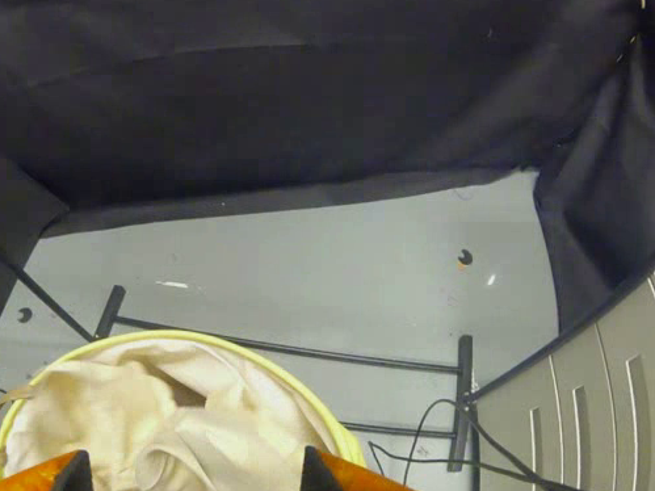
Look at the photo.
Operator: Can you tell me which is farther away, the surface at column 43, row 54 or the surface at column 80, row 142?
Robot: surface at column 80, row 142
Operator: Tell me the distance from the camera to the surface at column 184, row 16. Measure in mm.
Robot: 638
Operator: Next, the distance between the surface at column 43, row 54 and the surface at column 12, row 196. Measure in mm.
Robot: 509
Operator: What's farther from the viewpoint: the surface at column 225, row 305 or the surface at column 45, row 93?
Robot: surface at column 225, row 305
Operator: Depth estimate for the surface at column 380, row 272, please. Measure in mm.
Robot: 1019
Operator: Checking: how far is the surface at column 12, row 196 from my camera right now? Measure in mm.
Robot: 888
